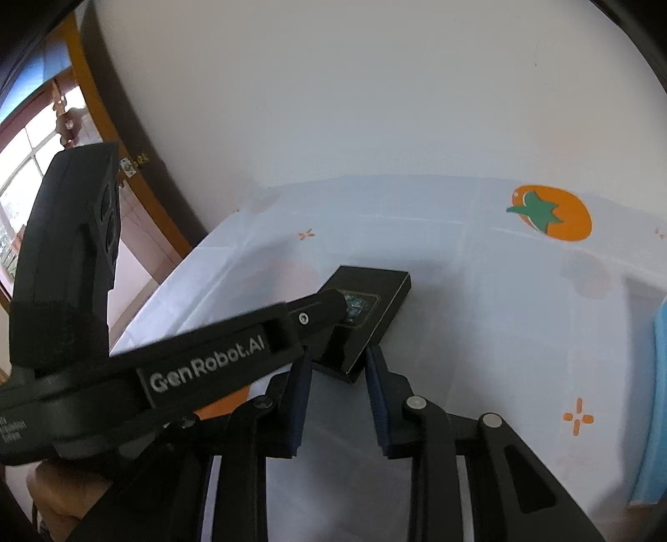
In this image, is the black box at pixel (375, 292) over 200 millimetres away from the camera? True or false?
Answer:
false
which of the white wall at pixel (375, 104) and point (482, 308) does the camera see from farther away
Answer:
the white wall at pixel (375, 104)
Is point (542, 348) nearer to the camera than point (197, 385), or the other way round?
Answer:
point (197, 385)
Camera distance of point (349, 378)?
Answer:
122 millimetres
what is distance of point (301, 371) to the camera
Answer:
97 millimetres
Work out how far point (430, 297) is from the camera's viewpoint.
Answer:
157 millimetres
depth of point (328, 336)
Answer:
140 millimetres
